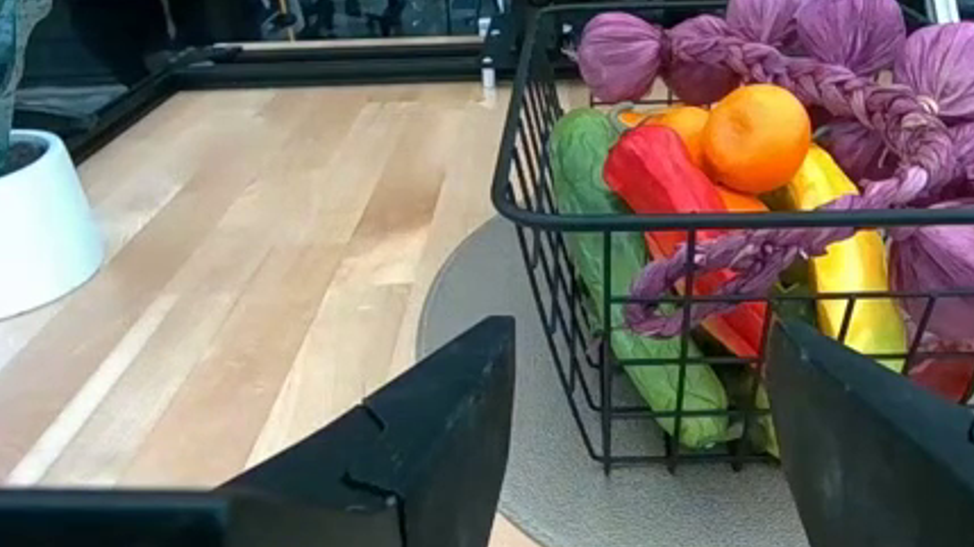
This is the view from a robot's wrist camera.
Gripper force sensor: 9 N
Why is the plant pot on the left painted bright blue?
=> The plant pot on the left is actually white, not bright blue.
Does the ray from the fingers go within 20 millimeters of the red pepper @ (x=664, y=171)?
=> No
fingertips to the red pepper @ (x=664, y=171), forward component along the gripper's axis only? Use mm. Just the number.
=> 173
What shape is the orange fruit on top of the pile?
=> It is round, like a slightly flattened ball.
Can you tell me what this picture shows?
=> A gripper's two dark fingers reach toward a wire basket of colourful imitation produce on a grey mat, with a potted plant to the left on a wooden surface.
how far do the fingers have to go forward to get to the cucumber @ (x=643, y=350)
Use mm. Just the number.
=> 141
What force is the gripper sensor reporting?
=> The gripper force sensor reads 9 N.
